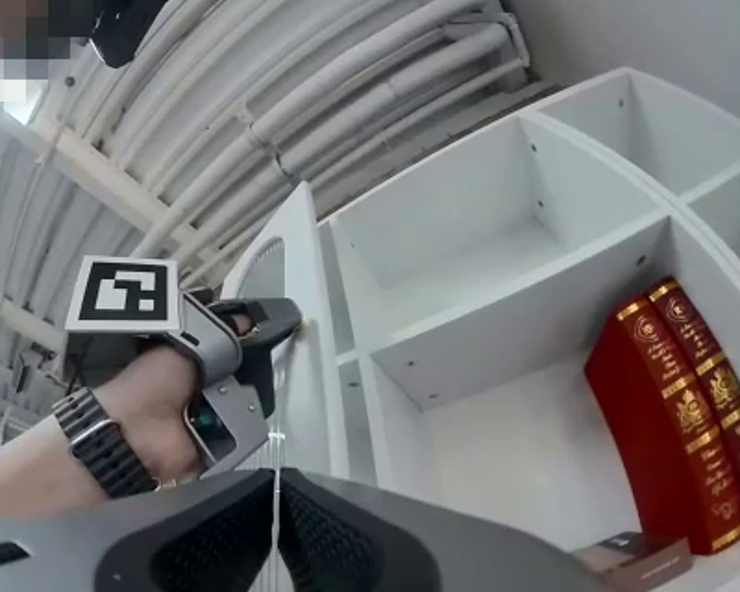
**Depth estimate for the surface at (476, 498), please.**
0.366m

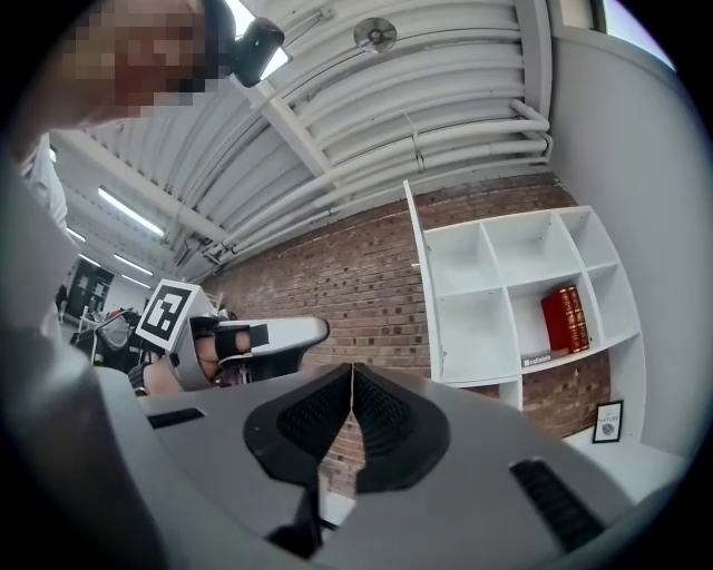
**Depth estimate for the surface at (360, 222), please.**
1.408m

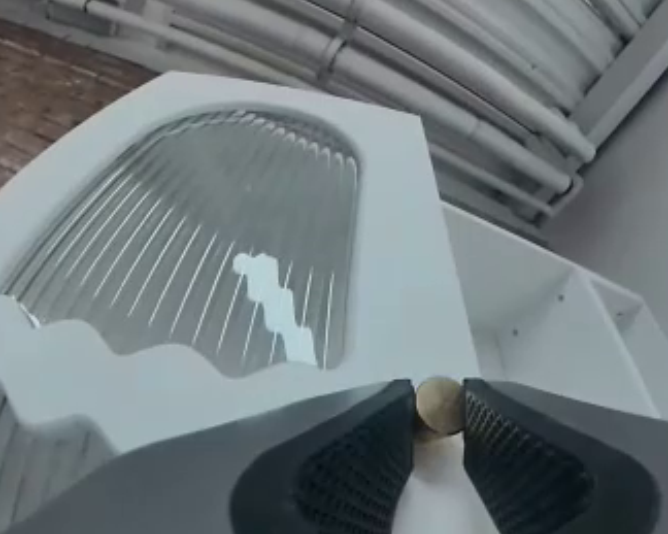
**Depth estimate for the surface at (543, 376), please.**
0.469m

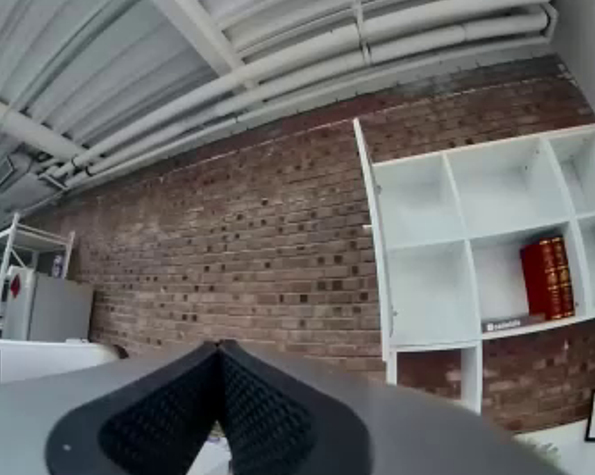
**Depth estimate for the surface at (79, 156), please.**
1.683m

